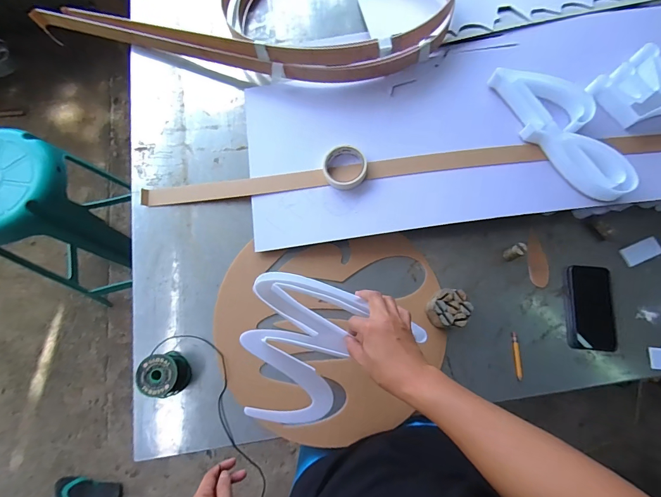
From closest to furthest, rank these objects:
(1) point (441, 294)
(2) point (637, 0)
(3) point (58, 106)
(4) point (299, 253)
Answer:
1. (1) point (441, 294)
2. (4) point (299, 253)
3. (2) point (637, 0)
4. (3) point (58, 106)

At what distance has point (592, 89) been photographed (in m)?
0.733

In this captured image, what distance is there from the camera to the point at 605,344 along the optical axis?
680mm

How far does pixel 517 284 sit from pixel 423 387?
40.9 cm

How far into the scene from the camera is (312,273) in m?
0.716

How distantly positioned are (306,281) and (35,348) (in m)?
1.395

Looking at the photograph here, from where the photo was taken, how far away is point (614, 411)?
133.4 cm

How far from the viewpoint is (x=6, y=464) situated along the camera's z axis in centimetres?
126.2

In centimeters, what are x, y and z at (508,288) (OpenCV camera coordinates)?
(36.0, 8.0, 71.5)

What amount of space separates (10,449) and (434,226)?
165.6 centimetres

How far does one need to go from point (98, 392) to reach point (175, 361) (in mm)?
969

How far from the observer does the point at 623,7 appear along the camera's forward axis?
2.736 ft

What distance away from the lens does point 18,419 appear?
1313mm

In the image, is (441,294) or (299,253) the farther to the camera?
(299,253)

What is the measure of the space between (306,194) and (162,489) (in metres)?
1.208

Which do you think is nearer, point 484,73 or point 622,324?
point 622,324

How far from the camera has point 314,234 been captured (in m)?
0.720

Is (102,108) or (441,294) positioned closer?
(441,294)

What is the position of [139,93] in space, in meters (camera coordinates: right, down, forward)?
(-0.445, -0.361, 0.823)

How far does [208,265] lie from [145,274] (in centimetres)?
12.7

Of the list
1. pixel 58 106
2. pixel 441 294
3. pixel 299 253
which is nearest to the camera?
pixel 441 294

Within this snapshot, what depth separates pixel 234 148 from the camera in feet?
2.593

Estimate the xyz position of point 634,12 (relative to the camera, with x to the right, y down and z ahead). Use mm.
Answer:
(718, -557, 835)
